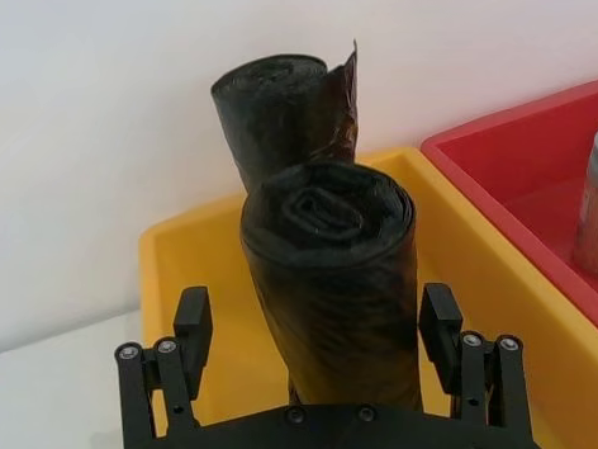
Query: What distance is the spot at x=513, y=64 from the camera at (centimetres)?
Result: 36.1
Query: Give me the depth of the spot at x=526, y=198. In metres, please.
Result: 0.389
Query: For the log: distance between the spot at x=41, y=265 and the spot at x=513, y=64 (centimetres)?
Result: 36.4
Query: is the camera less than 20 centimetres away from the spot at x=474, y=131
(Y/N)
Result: N.
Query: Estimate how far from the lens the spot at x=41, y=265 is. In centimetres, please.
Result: 34.7
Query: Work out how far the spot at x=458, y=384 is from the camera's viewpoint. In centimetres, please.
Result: 14.4
